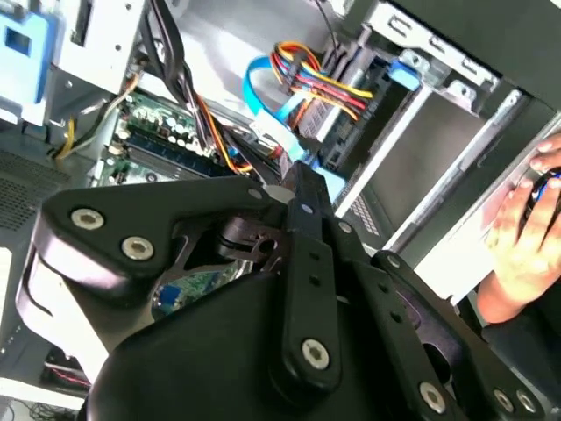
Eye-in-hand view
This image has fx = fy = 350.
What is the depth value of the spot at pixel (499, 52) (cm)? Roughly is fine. The depth is 17 centimetres.
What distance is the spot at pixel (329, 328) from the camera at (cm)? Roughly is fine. The depth is 7 centimetres.
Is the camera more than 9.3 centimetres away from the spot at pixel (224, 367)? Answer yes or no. No.
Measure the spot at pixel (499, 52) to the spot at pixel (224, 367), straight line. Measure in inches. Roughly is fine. Somewhere around 8 inches.
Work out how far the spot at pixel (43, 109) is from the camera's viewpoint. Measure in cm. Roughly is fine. It's roughly 19 centimetres from the lens.
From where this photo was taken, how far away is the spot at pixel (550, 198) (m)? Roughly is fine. About 0.38 metres.
